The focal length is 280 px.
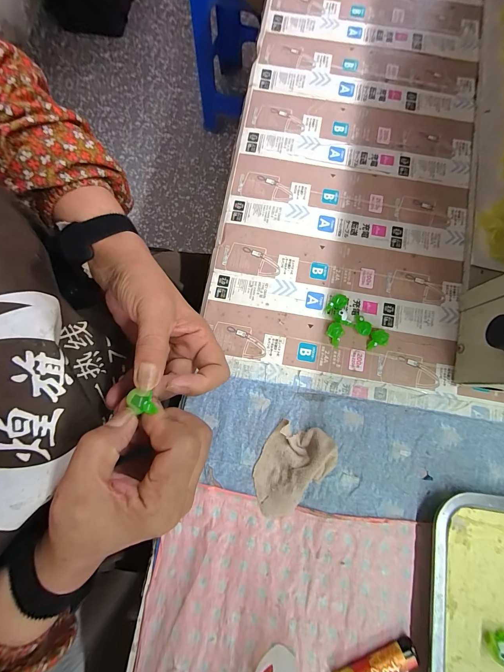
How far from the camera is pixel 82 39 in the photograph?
1.404m

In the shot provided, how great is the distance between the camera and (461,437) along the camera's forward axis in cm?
28.9

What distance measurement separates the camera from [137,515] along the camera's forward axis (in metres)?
0.177

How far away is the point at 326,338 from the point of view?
1.028 feet

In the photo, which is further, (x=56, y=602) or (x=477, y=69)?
(x=477, y=69)

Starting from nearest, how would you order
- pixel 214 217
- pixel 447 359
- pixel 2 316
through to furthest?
1. pixel 2 316
2. pixel 447 359
3. pixel 214 217

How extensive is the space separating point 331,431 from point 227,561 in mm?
164

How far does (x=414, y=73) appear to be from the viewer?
0.375 metres

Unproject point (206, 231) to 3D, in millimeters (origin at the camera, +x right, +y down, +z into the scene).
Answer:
(-183, -426, 1168)

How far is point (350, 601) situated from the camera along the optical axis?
26.6 centimetres

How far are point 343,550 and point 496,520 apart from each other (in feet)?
0.510

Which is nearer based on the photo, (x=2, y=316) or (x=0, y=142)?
(x=2, y=316)

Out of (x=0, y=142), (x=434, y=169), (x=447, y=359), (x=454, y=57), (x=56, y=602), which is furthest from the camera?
(x=454, y=57)

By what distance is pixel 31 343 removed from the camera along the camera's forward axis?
0.190 m

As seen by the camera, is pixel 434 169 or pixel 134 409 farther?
pixel 434 169

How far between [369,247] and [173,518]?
1.080ft

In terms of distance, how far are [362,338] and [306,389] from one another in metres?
0.085

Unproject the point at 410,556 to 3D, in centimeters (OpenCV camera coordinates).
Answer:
(15.7, 21.7, 27.2)

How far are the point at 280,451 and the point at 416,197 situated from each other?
0.338m

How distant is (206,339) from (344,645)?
12.34 inches

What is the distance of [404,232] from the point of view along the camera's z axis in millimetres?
334

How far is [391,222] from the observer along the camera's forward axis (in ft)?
1.107

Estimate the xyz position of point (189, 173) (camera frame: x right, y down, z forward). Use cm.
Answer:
(-25.6, -67.4, 120.2)
